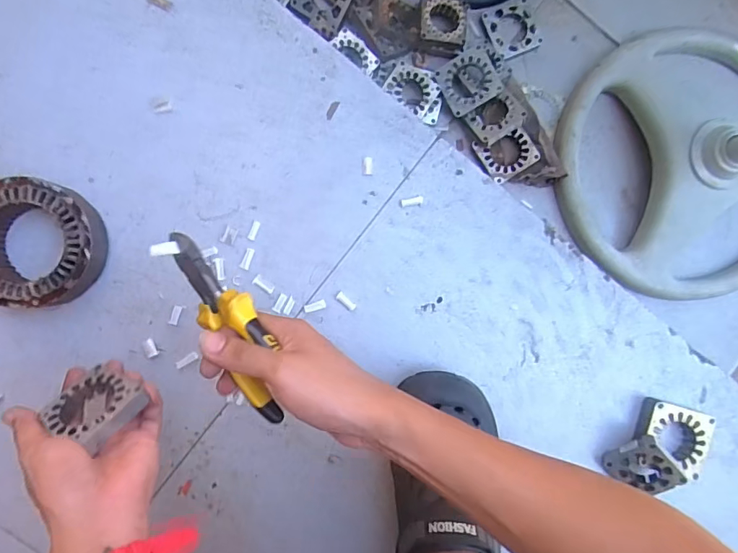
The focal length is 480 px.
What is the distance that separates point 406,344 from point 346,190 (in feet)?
0.59

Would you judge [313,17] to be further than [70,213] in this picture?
Yes

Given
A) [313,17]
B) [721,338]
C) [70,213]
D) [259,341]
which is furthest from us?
[721,338]

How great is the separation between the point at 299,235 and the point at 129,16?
281 millimetres

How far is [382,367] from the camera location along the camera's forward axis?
523mm

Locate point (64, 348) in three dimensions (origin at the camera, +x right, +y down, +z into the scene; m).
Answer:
(-0.312, 0.074, 0.496)

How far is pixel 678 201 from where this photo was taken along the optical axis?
692 millimetres

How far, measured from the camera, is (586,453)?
1.791ft

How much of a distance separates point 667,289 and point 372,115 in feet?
1.77

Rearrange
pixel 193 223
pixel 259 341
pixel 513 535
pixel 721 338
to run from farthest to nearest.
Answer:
1. pixel 721 338
2. pixel 193 223
3. pixel 259 341
4. pixel 513 535

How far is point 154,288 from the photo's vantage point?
50.3 centimetres

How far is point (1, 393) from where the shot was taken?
490mm

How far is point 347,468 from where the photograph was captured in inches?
20.53

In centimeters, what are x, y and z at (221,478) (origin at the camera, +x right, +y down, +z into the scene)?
(-15.6, 21.3, 51.2)

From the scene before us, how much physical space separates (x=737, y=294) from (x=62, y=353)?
3.055 ft

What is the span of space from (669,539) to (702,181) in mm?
579

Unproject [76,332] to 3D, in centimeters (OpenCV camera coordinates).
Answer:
(-30.0, 5.7, 49.7)

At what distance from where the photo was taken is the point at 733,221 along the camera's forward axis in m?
0.76

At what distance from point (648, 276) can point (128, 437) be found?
0.72 meters

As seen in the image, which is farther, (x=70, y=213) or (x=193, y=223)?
(x=193, y=223)

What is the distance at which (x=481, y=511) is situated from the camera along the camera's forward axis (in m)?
0.31

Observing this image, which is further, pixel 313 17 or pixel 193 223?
pixel 313 17

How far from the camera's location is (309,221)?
1.690ft
